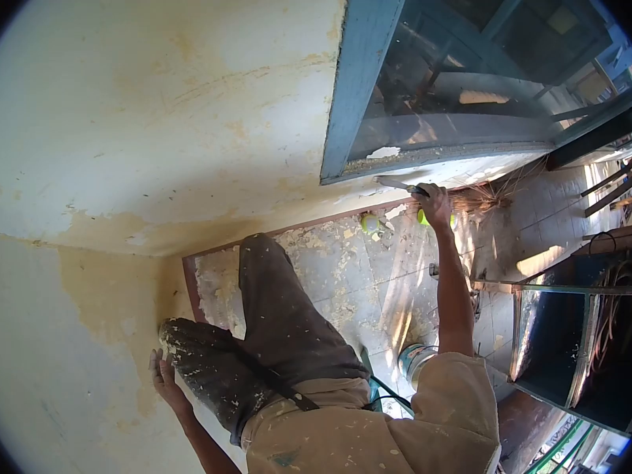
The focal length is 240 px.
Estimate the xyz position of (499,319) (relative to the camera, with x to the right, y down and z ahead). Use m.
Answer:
(0.966, 0.429, 0.950)

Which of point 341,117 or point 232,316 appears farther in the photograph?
point 232,316

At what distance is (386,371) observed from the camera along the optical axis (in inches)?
35.71

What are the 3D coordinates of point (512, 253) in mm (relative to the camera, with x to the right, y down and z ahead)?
(1059, 85, 986)

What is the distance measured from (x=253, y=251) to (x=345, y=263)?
19.73 inches

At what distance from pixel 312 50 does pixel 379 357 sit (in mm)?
1052

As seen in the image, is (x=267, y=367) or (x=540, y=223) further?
(x=540, y=223)

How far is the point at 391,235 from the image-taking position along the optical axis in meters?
0.990

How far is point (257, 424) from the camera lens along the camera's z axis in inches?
13.94

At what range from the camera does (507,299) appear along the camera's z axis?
37.79 inches

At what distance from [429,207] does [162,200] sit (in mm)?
529

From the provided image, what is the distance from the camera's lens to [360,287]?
3.155 feet

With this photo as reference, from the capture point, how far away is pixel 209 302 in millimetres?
864

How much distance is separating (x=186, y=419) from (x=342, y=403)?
12.08 inches

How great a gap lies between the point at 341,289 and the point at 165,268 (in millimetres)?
667

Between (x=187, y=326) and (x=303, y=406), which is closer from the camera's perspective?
(x=303, y=406)

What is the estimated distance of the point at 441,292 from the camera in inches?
16.51

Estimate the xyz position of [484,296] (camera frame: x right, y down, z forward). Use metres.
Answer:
(0.827, 0.288, 0.953)

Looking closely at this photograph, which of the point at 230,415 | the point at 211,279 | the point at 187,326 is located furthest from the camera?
the point at 211,279

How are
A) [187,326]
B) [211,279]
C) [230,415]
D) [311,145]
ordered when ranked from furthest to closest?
[211,279]
[187,326]
[230,415]
[311,145]

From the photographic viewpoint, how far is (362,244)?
98.0 centimetres

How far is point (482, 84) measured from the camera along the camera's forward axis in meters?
1.042

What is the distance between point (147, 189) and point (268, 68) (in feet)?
0.768
